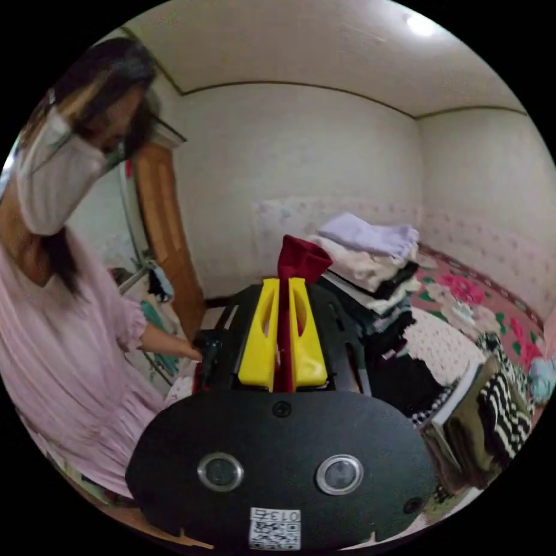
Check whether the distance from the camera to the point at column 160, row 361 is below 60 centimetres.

Nope.

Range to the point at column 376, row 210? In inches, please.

80.7

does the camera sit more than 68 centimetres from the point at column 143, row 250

Yep.

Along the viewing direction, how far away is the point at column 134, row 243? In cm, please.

94.0

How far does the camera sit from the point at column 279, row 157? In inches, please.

66.3

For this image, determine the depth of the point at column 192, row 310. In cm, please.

204.3

